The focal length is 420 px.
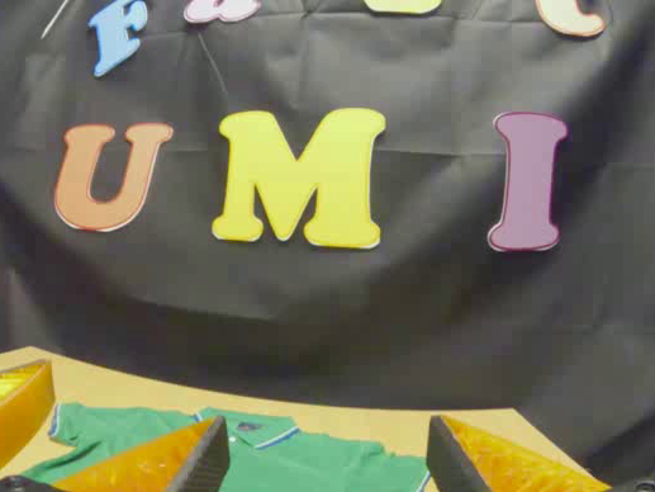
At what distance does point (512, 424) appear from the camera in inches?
25.42

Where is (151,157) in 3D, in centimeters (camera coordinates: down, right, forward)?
(-23.0, -40.8, 85.5)

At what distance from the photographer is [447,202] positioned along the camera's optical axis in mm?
732

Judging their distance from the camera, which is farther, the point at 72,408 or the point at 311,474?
the point at 72,408

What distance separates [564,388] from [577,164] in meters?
0.51

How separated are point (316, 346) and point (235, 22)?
89.0 cm

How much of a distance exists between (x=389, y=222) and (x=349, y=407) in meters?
0.42

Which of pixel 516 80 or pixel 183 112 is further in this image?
pixel 183 112

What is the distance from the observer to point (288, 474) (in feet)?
1.54

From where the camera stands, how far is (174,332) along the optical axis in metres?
0.81

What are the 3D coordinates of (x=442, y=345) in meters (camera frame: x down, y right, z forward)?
(0.222, 0.226, 0.752)

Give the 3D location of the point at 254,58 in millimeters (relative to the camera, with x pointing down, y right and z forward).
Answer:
(-488, -171, 832)

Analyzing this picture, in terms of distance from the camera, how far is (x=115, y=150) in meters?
0.86

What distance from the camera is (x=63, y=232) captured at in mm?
830

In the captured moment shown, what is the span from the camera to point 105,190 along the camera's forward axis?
33.29 inches

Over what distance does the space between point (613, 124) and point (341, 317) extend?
2.424 feet

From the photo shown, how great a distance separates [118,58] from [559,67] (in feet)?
3.67

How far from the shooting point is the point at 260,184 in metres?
0.81

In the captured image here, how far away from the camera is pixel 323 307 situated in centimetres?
77.4

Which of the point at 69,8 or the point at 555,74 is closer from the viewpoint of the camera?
the point at 555,74

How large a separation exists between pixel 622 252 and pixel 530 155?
294 mm

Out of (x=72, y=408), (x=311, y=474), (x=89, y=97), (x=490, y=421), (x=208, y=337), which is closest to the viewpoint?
(x=311, y=474)

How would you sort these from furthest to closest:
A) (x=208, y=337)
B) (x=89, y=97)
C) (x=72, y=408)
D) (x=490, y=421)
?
(x=89, y=97)
(x=208, y=337)
(x=490, y=421)
(x=72, y=408)
